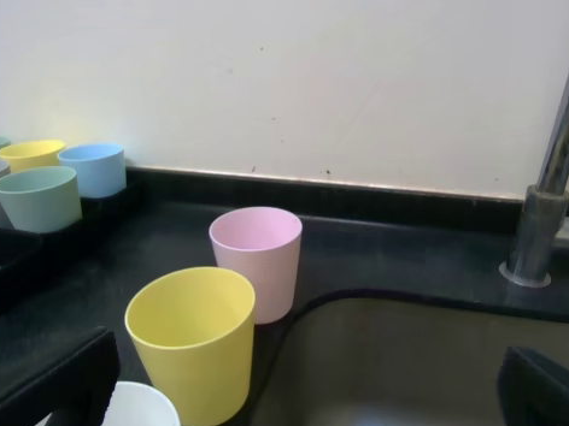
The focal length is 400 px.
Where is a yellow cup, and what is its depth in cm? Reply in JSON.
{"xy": [191, 312], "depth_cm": 27.6}
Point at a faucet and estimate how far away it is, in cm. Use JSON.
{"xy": [549, 230], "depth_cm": 36.2}
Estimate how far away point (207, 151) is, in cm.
52.5
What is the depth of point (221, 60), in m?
0.470
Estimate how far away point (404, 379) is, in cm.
29.9
